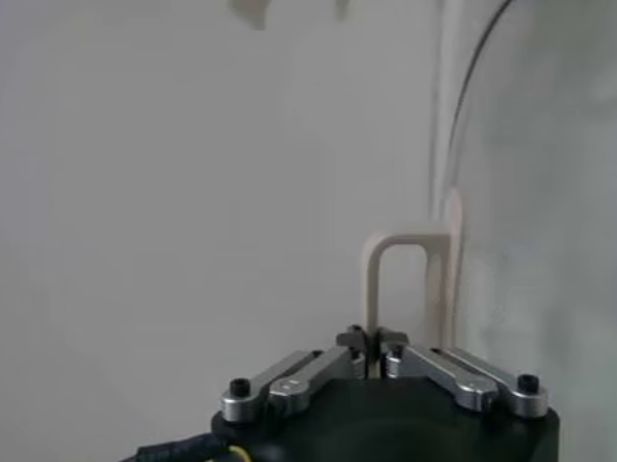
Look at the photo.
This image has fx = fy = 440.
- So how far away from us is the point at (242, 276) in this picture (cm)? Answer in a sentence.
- The point at (242, 276) lies at roughly 66.0 centimetres from the camera.
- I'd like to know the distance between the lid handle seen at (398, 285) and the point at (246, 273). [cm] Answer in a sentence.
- distance from the lid handle seen at (398, 285) to the point at (246, 273) is roughly 22.8 centimetres
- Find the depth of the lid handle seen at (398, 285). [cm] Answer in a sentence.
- The camera sees the lid handle seen at (398, 285) at a depth of 64.5 centimetres.
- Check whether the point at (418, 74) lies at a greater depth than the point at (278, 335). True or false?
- false
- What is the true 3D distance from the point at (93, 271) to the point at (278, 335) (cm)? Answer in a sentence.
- The distance from the point at (93, 271) to the point at (278, 335) is 29.3 centimetres.
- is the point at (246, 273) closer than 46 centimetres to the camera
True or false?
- false
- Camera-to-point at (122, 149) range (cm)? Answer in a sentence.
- The camera sees the point at (122, 149) at a depth of 63.3 centimetres.
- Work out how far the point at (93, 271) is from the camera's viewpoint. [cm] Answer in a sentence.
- The point at (93, 271) has a depth from the camera of 67.8 centimetres.
